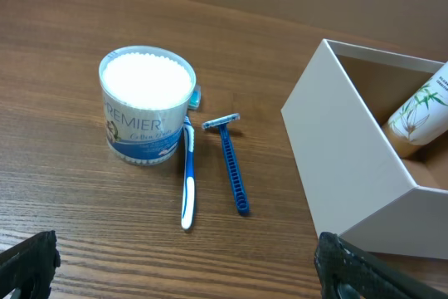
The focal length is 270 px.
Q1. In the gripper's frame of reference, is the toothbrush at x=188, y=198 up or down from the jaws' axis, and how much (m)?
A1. In the tool frame, the vertical correction needed to align with the toothbrush at x=188, y=198 is 0.068 metres down.

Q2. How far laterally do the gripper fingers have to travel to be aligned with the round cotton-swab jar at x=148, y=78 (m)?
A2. Probably 0.033 metres left.

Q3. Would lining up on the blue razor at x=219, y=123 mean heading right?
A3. yes

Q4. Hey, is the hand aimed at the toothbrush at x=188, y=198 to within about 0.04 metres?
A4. no

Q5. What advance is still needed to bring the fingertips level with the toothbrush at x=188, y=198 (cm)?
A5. About 12.0 centimetres along the axis.

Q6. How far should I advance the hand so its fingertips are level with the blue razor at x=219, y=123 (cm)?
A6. Estimated 20.9 centimetres.

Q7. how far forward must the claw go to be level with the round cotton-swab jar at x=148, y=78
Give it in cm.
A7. 15.3 centimetres more.

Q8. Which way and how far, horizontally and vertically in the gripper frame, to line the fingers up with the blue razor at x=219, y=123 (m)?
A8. Move the gripper 0.034 metres right and 0.032 metres down.

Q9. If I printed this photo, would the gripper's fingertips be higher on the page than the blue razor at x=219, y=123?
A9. No.

